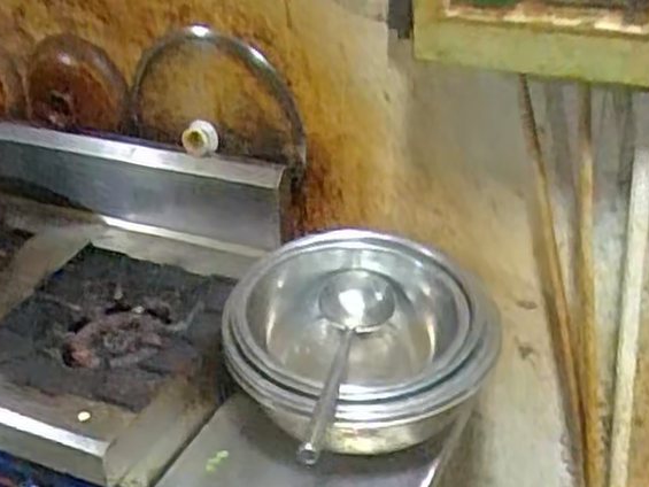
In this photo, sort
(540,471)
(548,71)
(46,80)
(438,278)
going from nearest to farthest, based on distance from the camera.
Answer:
1. (548,71)
2. (438,278)
3. (540,471)
4. (46,80)

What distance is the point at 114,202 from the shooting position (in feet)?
4.789

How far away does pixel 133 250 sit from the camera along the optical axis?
1.359 meters

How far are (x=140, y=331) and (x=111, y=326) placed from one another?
0.044 meters

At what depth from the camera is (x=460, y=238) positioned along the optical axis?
1294 millimetres

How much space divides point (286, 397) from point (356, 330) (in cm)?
22.2

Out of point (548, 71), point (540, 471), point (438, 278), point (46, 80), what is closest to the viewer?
point (548, 71)

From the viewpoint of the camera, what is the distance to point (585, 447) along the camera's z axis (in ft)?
4.347

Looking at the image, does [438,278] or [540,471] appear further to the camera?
[540,471]

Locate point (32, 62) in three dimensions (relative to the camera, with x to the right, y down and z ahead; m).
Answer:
(-0.543, -0.337, 1.566)

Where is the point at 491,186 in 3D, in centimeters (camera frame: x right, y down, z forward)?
(24.9, -8.5, 129.0)

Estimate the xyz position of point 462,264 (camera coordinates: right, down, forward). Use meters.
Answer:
(0.209, 0.032, 1.310)

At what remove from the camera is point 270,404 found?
106.1cm

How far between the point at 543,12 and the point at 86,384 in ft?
2.415

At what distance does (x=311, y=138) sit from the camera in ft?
4.391

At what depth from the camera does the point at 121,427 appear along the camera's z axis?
100.8cm

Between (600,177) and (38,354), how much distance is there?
800 millimetres

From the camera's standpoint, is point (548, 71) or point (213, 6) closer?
point (548, 71)

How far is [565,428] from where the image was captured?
133.7 cm

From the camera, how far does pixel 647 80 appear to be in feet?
3.380

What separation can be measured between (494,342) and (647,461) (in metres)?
0.373

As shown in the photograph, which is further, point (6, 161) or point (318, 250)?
point (6, 161)

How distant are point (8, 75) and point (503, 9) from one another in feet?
3.189
